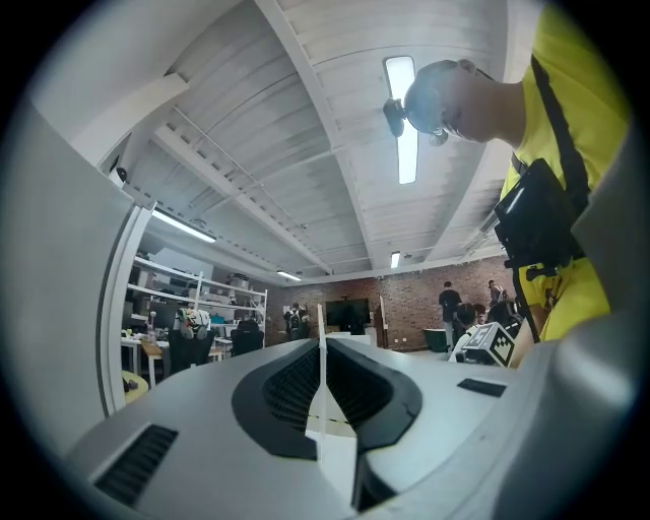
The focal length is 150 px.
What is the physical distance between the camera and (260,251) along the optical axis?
3965 mm

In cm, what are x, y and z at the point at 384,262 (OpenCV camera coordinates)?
(183.4, 9.3, 468.2)

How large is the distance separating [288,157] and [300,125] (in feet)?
1.381

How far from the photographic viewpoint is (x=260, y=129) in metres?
1.233

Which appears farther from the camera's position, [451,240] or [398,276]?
[398,276]

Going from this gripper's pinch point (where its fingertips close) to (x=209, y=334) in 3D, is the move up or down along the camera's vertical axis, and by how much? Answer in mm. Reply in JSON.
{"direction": "down", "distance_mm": 788}

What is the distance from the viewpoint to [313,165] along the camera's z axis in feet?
5.605

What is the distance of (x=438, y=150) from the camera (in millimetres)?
1389

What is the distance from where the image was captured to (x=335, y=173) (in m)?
1.831

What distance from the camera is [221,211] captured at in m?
2.387

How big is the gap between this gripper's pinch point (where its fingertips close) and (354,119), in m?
1.807

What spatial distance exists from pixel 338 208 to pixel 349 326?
10.855 feet

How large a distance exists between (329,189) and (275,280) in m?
4.224

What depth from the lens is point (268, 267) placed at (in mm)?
4707

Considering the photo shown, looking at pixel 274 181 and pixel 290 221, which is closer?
pixel 274 181

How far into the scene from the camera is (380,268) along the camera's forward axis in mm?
5035

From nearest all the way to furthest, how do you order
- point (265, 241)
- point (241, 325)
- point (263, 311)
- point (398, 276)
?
point (241, 325) → point (265, 241) → point (263, 311) → point (398, 276)

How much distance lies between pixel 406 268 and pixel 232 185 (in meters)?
5.095

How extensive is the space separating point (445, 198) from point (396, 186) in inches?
40.37

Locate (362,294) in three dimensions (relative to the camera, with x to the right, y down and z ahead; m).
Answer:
(1.184, 1.142, 4.954)

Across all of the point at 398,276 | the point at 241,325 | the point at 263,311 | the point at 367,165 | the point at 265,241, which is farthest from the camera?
the point at 398,276

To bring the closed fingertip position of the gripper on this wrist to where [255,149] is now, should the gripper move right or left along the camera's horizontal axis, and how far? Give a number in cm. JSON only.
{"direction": "left", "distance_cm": 81.4}

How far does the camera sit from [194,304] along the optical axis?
2418 mm

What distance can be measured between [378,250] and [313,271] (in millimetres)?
2459

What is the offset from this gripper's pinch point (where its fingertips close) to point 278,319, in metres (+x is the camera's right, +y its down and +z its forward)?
(-1.816, 2.232, 5.404)

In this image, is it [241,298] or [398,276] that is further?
[398,276]

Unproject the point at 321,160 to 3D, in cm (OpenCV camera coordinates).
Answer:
(-5.8, -118.4, 165.9)
